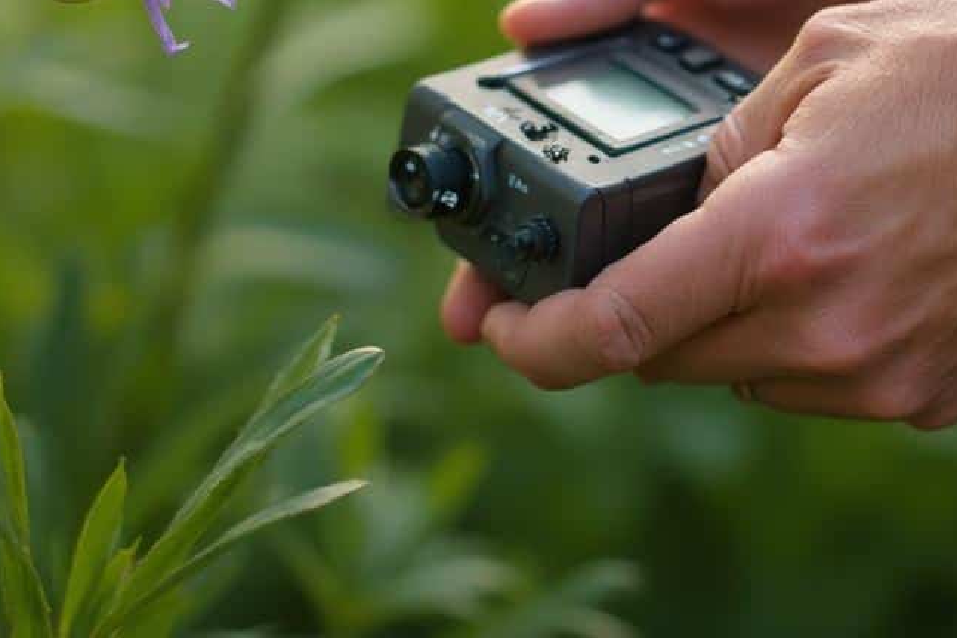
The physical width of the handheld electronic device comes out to 6.0 centimetres.
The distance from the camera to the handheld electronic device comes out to 67.6 centimetres.
